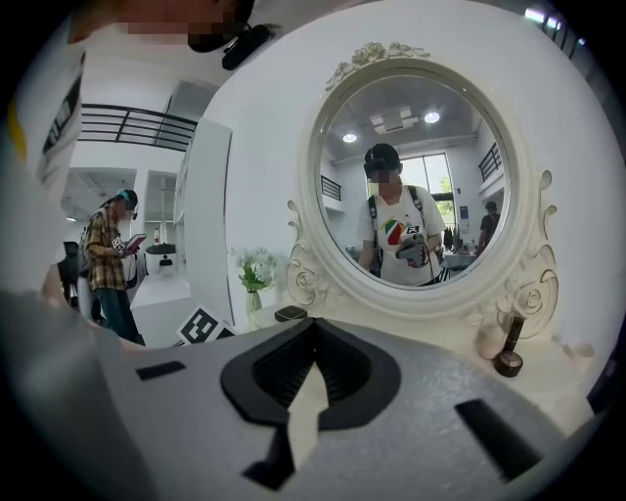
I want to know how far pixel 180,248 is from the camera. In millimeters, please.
1071 mm
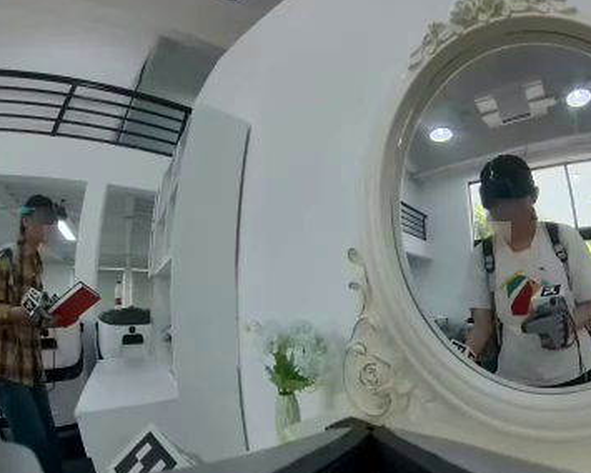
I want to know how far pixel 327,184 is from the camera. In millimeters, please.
587 mm
